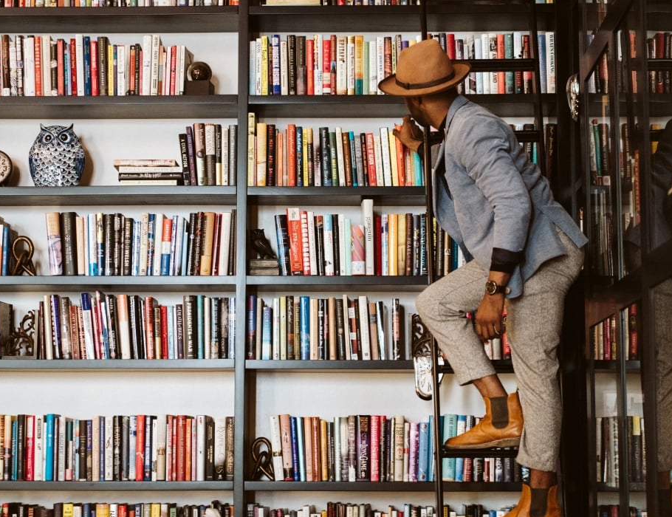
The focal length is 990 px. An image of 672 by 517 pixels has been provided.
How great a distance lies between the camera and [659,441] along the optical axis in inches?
91.7

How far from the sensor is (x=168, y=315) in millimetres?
3651

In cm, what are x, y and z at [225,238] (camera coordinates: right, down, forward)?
(-41, -8, 367)

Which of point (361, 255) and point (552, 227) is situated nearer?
point (552, 227)

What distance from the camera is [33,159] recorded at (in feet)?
12.2

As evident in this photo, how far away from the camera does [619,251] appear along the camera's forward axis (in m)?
2.77

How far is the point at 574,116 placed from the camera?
3334 mm

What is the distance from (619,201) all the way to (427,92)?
620 millimetres

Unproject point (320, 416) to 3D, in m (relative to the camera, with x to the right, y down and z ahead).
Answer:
(-0.06, 0.61, 3.79)

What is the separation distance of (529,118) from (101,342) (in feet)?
6.05

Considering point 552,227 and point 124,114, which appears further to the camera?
point 124,114

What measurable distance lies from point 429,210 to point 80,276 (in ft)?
4.22

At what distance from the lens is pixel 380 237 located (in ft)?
12.0

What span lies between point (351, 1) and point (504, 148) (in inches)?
51.0

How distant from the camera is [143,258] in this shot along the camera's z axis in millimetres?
3672

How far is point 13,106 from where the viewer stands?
3714mm

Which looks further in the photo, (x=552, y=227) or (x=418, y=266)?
(x=418, y=266)

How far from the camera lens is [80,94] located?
373 centimetres

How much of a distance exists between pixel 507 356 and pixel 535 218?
3.11 ft

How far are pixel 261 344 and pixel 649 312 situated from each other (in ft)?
5.16

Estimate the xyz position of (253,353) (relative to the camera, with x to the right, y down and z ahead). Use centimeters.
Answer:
(-30, 34, 360)
